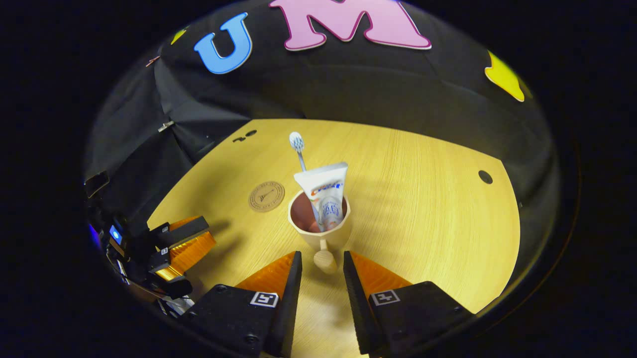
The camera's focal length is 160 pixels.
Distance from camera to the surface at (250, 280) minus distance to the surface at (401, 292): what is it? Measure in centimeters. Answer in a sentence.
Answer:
It's 2.6 centimetres farther away.
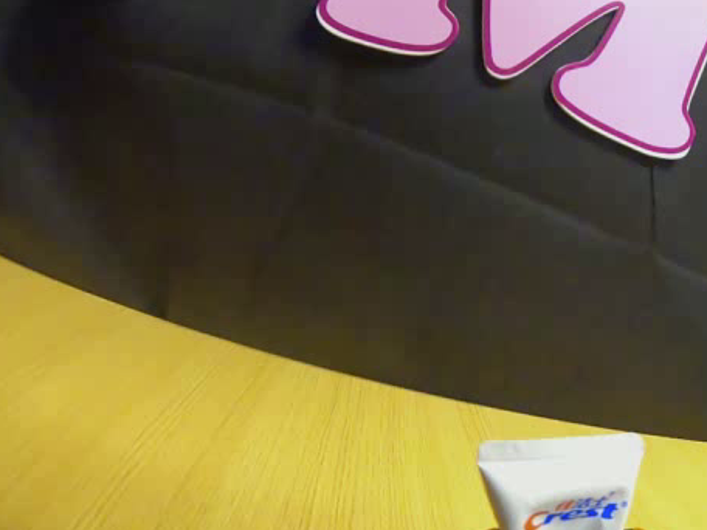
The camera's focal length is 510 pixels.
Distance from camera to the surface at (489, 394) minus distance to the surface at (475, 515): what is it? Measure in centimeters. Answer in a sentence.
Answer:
It's 18.3 centimetres farther away.
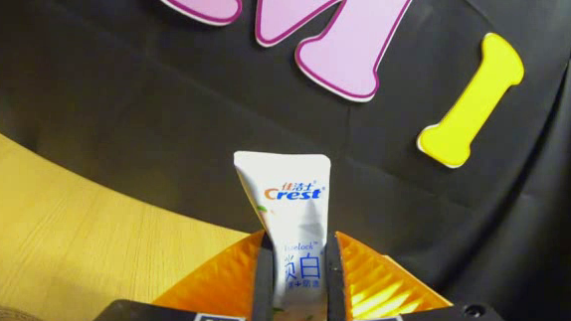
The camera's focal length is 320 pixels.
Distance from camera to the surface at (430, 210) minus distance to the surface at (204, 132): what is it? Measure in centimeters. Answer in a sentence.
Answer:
It's 22.0 centimetres farther away.
